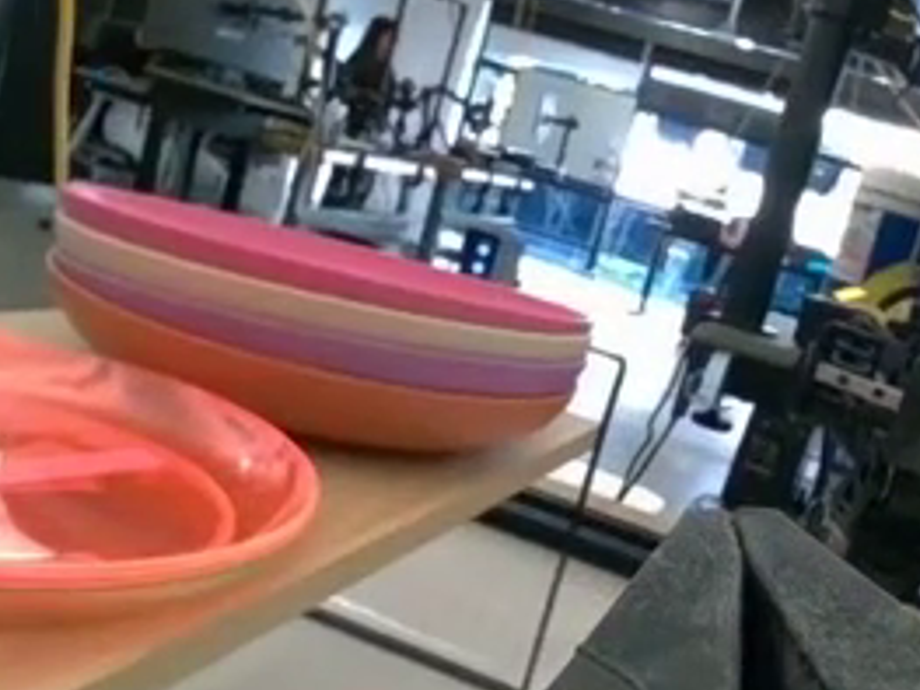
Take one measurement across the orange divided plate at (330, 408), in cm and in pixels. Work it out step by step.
True size ≈ 14.5 cm
Edge pixels: (77, 330), (519, 434)
Apparent size = sqrt((519 - 77)^2 + (434 - 330)^2) = 454 px
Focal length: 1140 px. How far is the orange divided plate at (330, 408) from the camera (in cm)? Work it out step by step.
Distance from the camera = focal length * true size / apparent size = 1140 * 14.5 / 454 = 36.4 cm
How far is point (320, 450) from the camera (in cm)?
36.3
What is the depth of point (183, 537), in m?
0.263
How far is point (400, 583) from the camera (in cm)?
66.4
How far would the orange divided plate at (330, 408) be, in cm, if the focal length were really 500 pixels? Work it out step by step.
Distance from the camera = focal length * true size / apparent size = 500 * 14.5 / 454 = 16.0 cm
